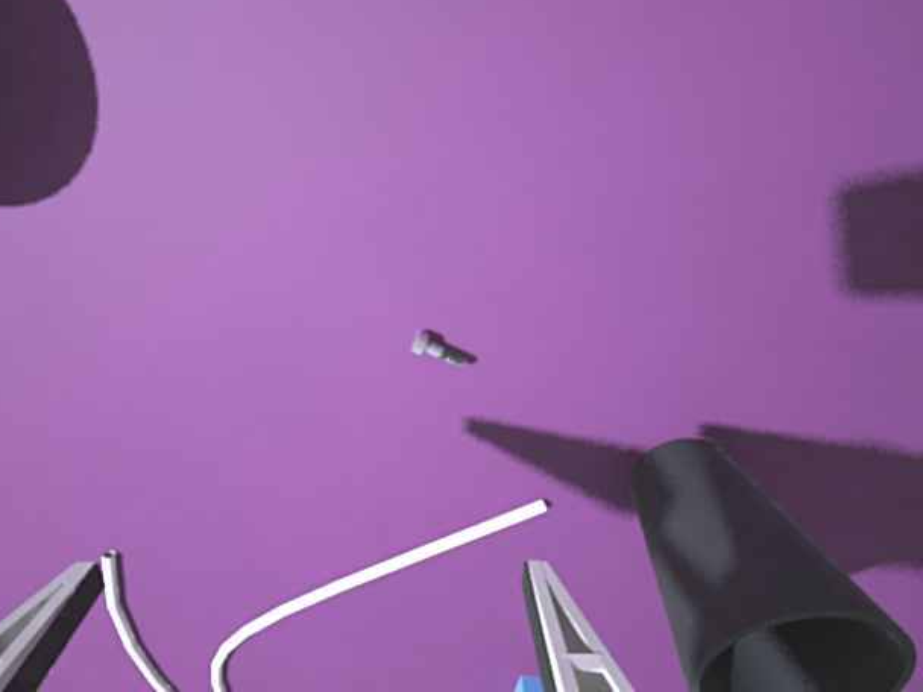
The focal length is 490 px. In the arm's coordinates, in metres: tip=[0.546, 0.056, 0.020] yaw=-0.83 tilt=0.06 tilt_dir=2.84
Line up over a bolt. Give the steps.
Bolt: at (434, 349)
Going straight down, the gripper lands at: (376, 358)
Offset right in the picture ≈ 0.026 m
Offset up in the picture ≈ 0.009 m
Picture right, in the arm's axes = (cos(yaw), sin(yaw)) = (cos(-0.83), sin(-0.83)) = (0.675, -0.738)
Picture up, in the arm's axes = (-sin(yaw), cos(yaw)) = (0.738, 0.675)
Move = offset right × picture right + offset up × picture up = 0.026 × (0.675, -0.738) + 0.009 × (0.738, 0.675) = (0.024, -0.013) m
Target = tip + move = (0.546, 0.056) + (0.024, -0.013) = (0.570, 0.043) m
Distance to move = √(0.024² + (-0.013)²) = 0.027 m
Lined up before the move (within 0.02 m)? 0.027 ≥ 0.02, so no
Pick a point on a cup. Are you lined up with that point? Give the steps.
Cup: at (753, 585)
Going straight down, the gripper lands at: (376, 358)
Offset right in the picture ≈ 0.127 m
Offset up in the picture ≈ -0.031 m
Picture right, in the arm's axes = (cos(yaw), sin(yaw)) = (cos(-0.83), sin(-0.83)) = (0.675, -0.738)
Picture up, in the arm's axes = (-sin(yaw), cos(yaw)) = (0.738, 0.675)
Move = offset right × picture right + offset up × picture up = 0.127 × (0.675, -0.738) + (-0.031) × (0.738, 0.675) = (0.063, -0.115) m
Target = tip + move = (0.546, 0.056) + (0.063, -0.115) = (0.609, -0.059) m
Distance to move = √(0.063² + (-0.115)²) = 0.131 m
Lined up (within 0.02 m)? 0.131 ≥ 0.02, so no
